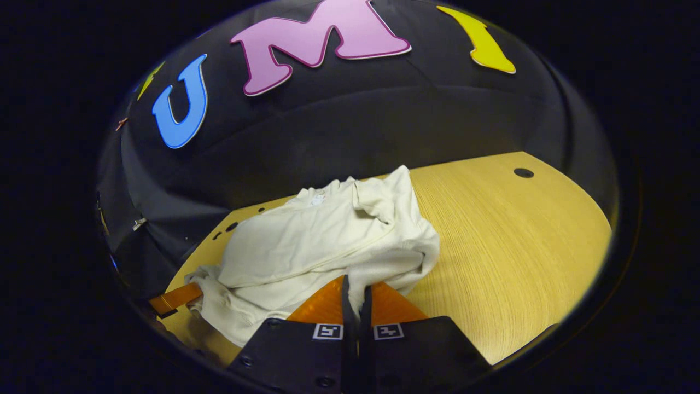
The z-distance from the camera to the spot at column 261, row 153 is 0.418 metres.
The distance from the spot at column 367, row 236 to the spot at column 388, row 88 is 0.332 metres.
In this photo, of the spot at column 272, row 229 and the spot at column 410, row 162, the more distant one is the spot at column 410, row 162.
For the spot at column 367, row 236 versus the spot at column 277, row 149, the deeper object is the spot at column 277, row 149.
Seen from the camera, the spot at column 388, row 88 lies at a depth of 0.289 metres.
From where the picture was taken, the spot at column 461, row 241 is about 0.215 metres away.
